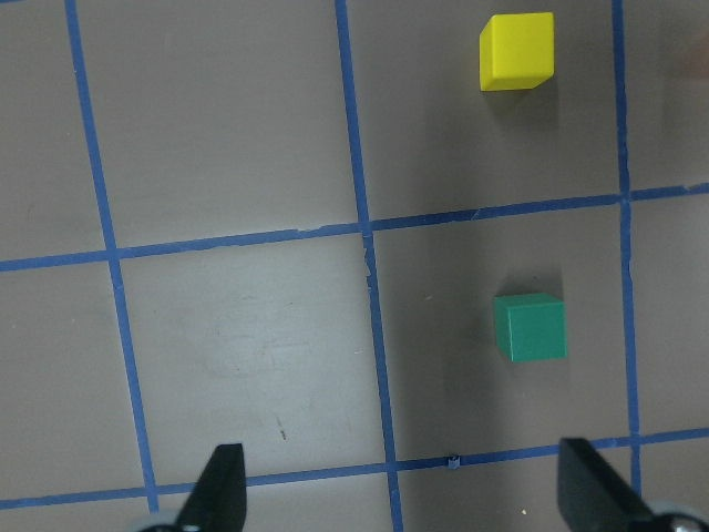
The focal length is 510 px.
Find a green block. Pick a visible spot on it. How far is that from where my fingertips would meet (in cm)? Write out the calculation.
Where the fingertips would meet: at (397, 451), depth ≈ 16.0 cm
Green block: at (530, 320), depth ≈ 44.0 cm
Forward = object depth - fingertip depth = 44.0 - 16.0 = 28.0 cm
Right of the fingertips ≈ 13.5 cm
Down from the fingertips ≈ -1.1 cm
Distance = √(forward² + right² + down²) = √(28.0² + 13.5² + (-1.1)²) = 31.1 cm
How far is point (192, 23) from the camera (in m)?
0.456
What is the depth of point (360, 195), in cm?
47.5
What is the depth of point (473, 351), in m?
0.494
